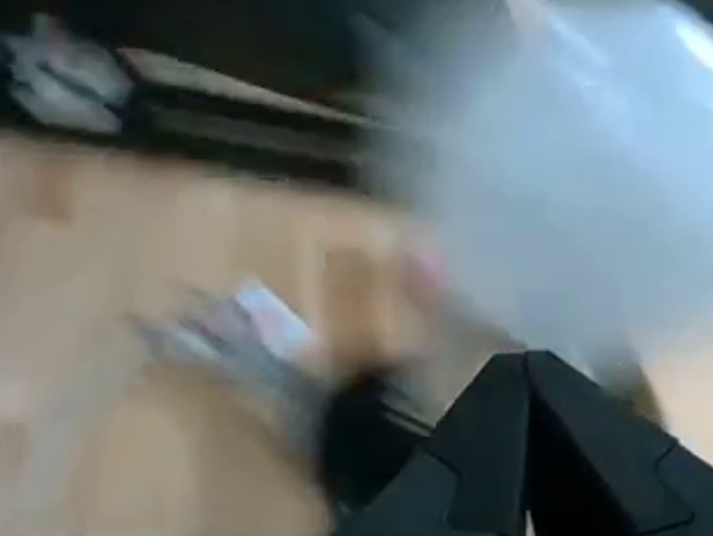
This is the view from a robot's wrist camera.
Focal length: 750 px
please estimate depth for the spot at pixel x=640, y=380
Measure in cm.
48.8 centimeters
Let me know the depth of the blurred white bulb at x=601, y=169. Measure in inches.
4.8 inches
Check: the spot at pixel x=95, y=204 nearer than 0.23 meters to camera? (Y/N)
N
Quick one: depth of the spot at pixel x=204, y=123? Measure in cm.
54.1 centimeters
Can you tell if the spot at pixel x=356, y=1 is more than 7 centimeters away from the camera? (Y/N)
Y
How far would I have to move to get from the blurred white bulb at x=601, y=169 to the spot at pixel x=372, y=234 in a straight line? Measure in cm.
40.3 centimeters
